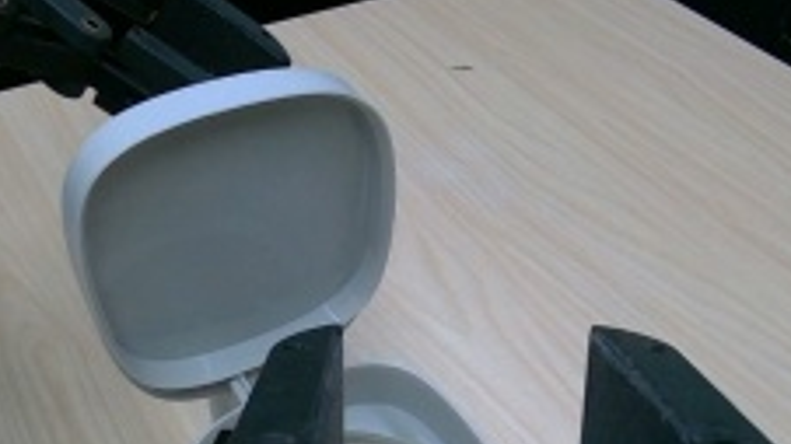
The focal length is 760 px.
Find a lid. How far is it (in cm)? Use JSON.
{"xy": [229, 190], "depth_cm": 16.5}
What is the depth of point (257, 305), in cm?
19.5
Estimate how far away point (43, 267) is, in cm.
35.7
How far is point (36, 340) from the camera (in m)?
0.328
